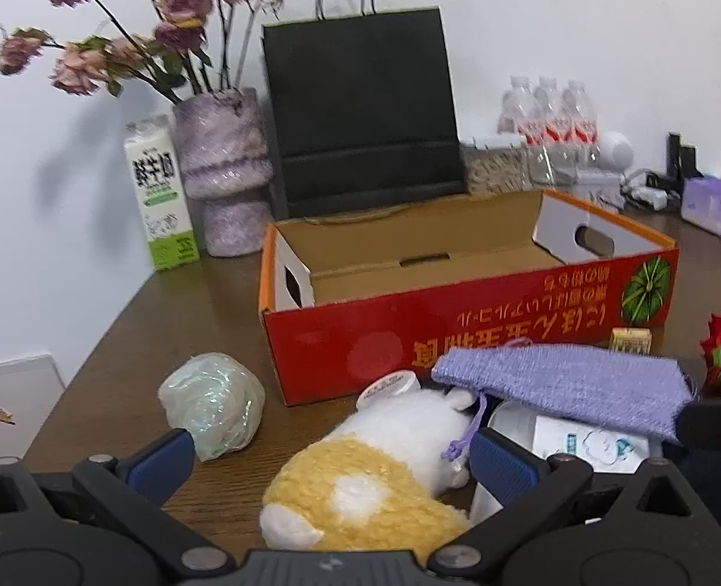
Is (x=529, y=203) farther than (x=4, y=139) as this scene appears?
No

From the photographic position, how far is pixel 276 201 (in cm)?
64.5

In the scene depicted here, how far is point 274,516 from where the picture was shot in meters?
0.137

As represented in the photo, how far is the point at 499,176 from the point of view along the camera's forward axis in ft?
2.054

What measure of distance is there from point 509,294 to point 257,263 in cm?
38.8

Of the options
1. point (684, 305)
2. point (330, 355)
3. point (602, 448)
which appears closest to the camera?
point (602, 448)

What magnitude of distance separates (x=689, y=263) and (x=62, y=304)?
104.3 cm

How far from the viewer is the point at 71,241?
26.67 inches

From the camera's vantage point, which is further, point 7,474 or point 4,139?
point 4,139

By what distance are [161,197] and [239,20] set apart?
12.46 inches

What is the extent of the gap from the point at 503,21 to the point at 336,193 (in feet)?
1.464

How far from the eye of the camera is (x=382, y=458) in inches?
6.34

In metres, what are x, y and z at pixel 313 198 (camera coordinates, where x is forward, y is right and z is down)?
(0.602, -0.065, -0.134)

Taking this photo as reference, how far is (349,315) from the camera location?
0.256 metres

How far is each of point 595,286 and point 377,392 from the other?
17.4 centimetres

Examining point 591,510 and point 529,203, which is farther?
point 529,203

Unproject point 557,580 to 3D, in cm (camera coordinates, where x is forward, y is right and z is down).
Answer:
(4.9, 3.0, 4.1)

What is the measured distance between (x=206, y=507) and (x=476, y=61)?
0.742m

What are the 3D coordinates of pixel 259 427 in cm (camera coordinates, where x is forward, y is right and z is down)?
(26.4, -6.5, 8.6)

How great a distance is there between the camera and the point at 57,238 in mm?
670

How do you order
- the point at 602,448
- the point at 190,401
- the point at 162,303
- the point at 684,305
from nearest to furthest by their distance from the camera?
the point at 602,448 < the point at 190,401 < the point at 684,305 < the point at 162,303

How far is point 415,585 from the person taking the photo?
5.2cm

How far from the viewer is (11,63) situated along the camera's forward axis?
37.2 centimetres
